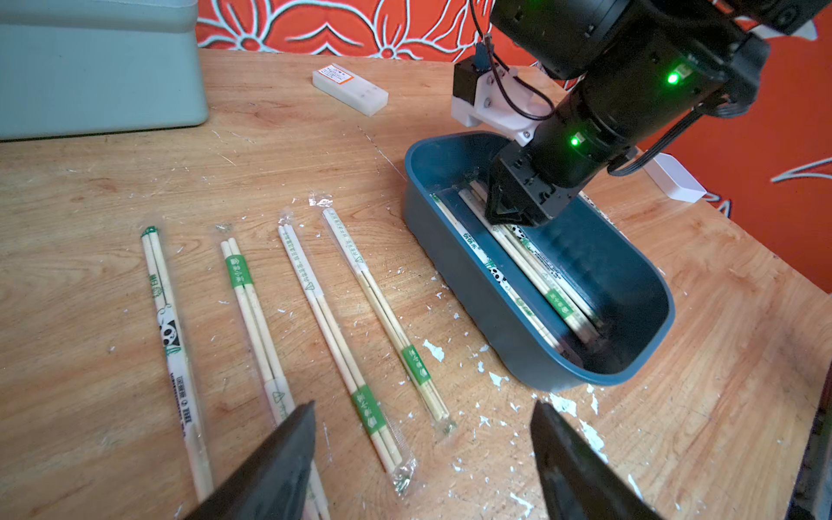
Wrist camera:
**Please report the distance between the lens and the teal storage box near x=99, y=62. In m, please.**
0.23 m

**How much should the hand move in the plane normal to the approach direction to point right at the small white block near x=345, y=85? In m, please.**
0.10 m to the left and 0.10 m up

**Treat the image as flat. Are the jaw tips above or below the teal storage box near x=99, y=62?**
below

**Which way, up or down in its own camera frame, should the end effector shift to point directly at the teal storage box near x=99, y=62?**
up

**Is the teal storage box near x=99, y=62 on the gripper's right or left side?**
left

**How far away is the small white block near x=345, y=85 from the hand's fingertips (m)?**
0.42 m

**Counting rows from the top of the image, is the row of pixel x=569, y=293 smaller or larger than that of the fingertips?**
smaller

